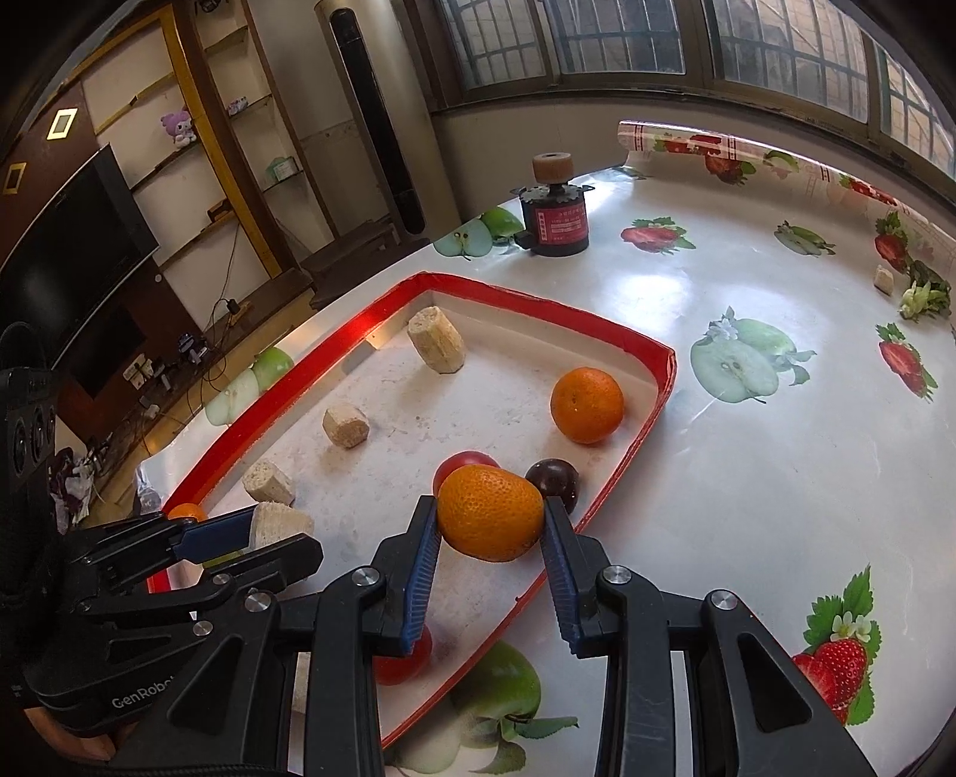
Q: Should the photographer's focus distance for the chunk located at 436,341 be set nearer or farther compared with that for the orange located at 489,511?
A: farther
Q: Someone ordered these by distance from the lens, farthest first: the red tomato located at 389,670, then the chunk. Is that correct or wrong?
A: wrong
